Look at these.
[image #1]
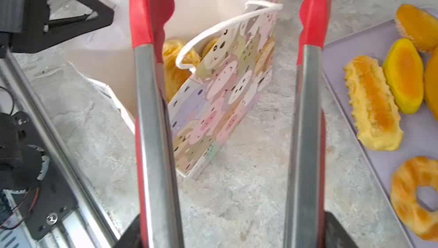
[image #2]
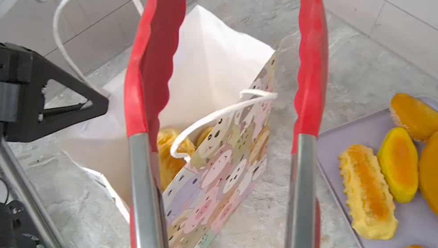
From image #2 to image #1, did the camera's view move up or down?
down
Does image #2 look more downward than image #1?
no
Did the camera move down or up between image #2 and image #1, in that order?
down
